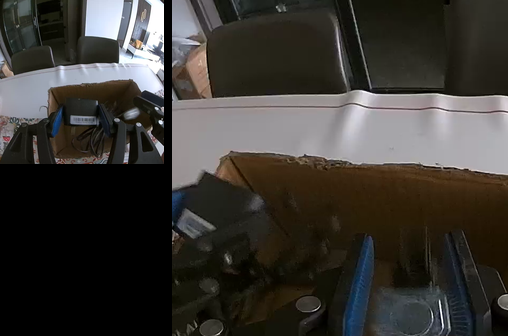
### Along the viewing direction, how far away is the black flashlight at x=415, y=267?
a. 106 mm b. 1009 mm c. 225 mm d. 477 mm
a

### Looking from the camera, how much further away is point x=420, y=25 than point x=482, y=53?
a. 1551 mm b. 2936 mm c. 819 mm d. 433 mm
a

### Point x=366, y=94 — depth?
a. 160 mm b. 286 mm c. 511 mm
c

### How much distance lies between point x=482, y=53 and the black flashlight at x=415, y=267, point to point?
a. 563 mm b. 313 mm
a

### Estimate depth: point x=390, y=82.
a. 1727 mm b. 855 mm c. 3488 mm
a

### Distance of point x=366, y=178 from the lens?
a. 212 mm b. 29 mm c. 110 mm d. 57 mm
a

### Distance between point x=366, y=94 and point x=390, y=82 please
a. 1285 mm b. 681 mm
a

